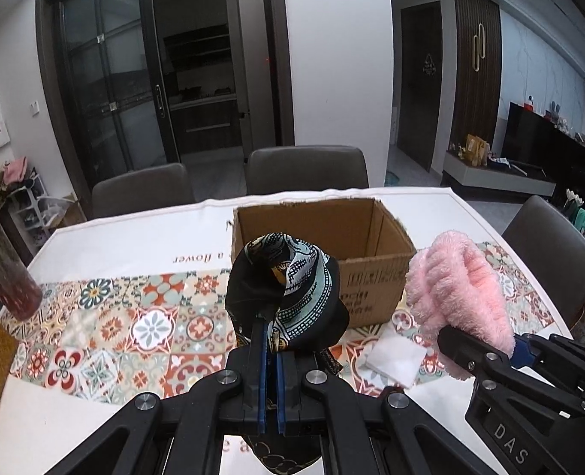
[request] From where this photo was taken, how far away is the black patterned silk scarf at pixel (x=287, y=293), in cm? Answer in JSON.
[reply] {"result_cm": 9.4}
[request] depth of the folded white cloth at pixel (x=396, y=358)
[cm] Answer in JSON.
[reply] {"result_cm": 35.0}
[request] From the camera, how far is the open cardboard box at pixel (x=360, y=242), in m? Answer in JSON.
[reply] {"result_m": 0.481}
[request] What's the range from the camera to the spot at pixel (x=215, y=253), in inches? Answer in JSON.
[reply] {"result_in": 22.3}
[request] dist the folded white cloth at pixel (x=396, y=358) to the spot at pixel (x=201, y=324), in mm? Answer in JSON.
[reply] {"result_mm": 325}
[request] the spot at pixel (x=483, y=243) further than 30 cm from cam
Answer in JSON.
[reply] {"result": true}
